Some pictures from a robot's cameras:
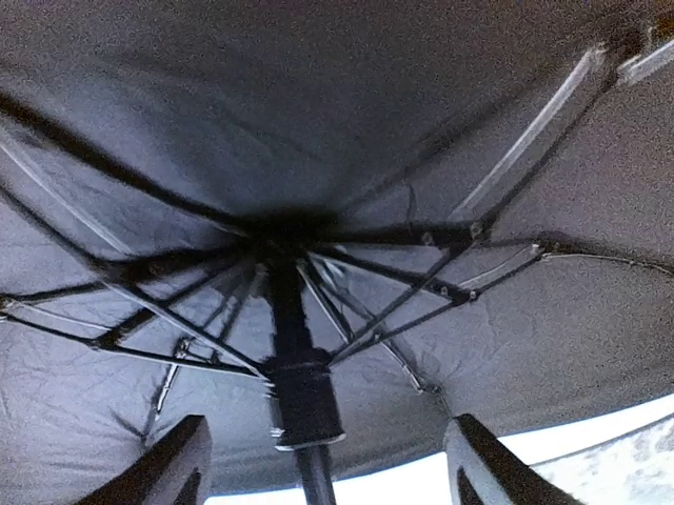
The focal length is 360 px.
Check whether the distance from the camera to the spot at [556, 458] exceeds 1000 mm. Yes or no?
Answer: No
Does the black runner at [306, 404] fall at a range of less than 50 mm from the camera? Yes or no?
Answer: No
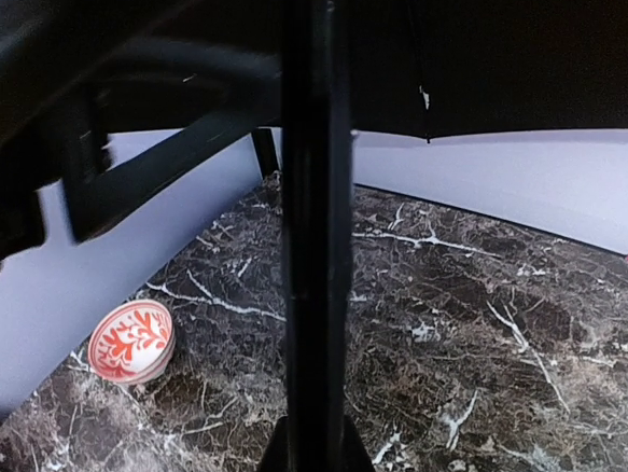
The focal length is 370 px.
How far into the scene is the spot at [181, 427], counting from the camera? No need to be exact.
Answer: 343 mm
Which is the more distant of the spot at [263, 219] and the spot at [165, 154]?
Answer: The spot at [263, 219]
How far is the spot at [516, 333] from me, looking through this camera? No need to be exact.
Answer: 372 mm
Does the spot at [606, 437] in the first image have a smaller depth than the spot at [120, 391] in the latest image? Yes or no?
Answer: No
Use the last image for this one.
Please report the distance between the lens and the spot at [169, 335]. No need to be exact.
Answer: 388 mm
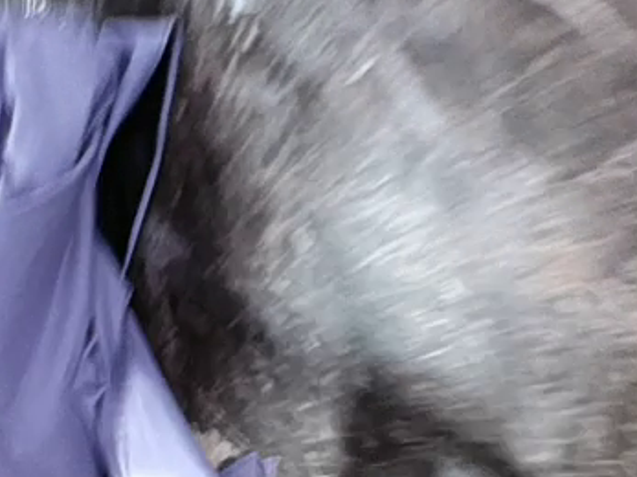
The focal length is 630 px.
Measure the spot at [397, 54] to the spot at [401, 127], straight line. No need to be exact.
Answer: 13 mm
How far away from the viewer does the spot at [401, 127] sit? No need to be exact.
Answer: 112 mm
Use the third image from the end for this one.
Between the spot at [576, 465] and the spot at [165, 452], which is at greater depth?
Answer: The spot at [576, 465]
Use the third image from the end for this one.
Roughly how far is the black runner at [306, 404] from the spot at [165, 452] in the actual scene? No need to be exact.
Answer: 41 mm
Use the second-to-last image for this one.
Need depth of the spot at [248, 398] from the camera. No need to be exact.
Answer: 365 mm
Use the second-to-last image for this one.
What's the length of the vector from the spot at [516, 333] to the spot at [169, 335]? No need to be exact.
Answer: 398 mm
